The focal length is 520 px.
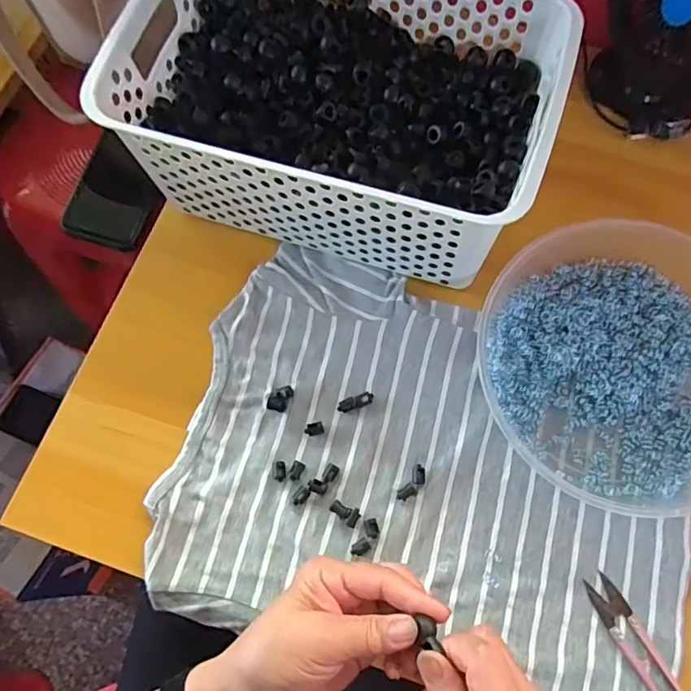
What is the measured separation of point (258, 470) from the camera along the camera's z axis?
0.395 m

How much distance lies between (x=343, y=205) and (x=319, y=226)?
4.4cm

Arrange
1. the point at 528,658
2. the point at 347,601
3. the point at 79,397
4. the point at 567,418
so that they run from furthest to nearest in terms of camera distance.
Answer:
1. the point at 79,397
2. the point at 567,418
3. the point at 528,658
4. the point at 347,601

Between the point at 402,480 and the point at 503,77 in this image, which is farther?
the point at 503,77

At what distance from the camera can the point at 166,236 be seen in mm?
480

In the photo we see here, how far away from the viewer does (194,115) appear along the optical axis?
44.1 cm

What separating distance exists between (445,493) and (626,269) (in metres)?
0.242

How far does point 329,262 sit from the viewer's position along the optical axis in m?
0.459

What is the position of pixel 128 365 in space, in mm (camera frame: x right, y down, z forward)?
(-185, 21, 467)

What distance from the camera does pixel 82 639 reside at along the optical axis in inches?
33.39

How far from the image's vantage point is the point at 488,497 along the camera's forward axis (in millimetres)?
377

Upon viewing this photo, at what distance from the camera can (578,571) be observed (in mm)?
353

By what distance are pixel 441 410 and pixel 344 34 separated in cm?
30.6

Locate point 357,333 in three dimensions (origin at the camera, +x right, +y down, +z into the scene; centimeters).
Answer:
(1.1, -0.7, 43.3)

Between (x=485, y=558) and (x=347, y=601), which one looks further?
(x=485, y=558)

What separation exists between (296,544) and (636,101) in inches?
19.59

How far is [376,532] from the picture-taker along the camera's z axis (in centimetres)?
36.9

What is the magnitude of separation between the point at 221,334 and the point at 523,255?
9.63 inches

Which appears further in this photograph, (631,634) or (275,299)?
(275,299)

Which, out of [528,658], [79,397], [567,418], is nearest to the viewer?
[528,658]

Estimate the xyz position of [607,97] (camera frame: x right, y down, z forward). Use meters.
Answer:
(0.249, -0.229, 0.518)

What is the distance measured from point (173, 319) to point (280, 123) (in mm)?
189

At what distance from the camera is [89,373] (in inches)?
17.39
